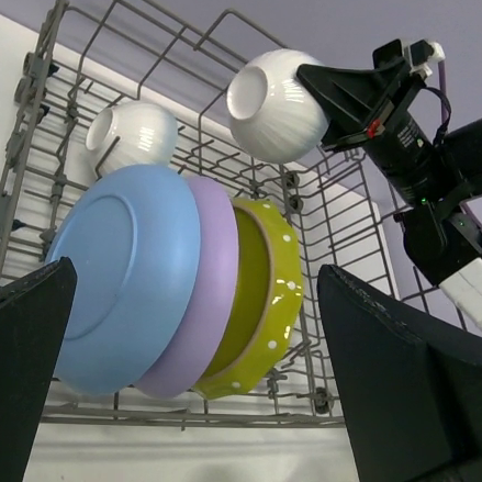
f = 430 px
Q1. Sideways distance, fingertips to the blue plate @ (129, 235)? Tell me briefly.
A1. 5.7 cm to the left to line up with the blue plate @ (129, 235).

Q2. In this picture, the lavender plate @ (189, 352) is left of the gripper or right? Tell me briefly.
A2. I'm going with left.

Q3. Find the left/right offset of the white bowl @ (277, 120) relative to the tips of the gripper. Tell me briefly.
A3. Looks like 6.4 cm to the right.

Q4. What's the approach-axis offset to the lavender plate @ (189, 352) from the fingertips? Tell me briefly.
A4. 4.0 cm along the approach axis.

